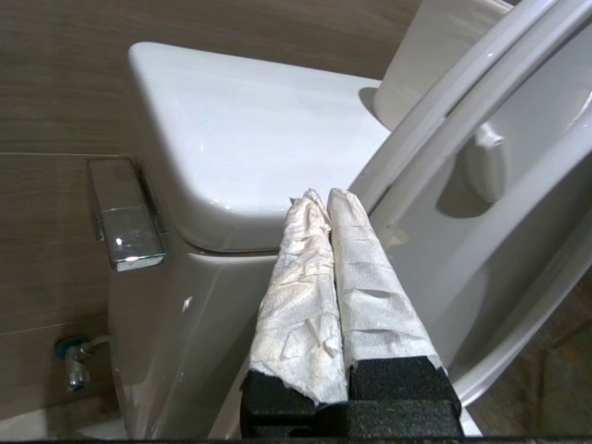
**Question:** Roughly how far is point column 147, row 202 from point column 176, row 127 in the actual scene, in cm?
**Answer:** 5 centimeters

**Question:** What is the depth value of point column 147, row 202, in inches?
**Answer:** 9 inches

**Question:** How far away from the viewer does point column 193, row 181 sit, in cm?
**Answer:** 18 centimeters

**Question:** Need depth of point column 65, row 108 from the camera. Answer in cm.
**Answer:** 37 centimeters

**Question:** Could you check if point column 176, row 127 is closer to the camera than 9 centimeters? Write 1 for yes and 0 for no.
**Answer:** 0

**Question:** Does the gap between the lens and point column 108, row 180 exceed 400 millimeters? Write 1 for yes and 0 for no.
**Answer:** 0

